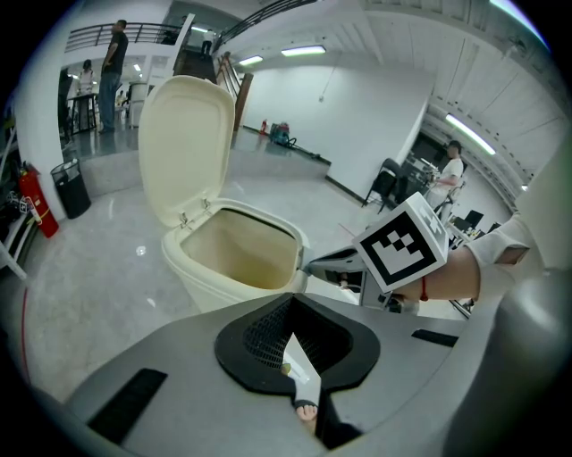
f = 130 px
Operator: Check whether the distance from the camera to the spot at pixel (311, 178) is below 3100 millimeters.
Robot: yes
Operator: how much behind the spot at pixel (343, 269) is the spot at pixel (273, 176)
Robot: 1539 millimeters
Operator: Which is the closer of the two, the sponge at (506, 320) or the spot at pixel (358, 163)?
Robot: not in the image
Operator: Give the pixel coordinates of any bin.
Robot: (201, 269)
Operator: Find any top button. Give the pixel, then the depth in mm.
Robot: no top button in view
